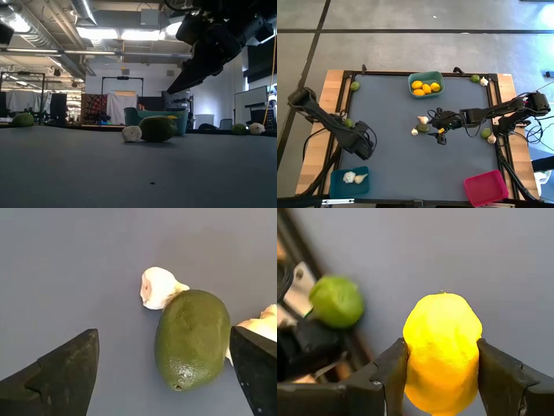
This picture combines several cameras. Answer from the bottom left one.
<question>What forward distance along the approach axis separates the fingertips from the green lime located at (192, 338) (cm)? Round it.</question>
<answer>4 centimetres</answer>
<question>What side-to-side motion aligns the claw with the green lime located at (192, 338) (cm)? Round it.</question>
<answer>Right 2 centimetres</answer>
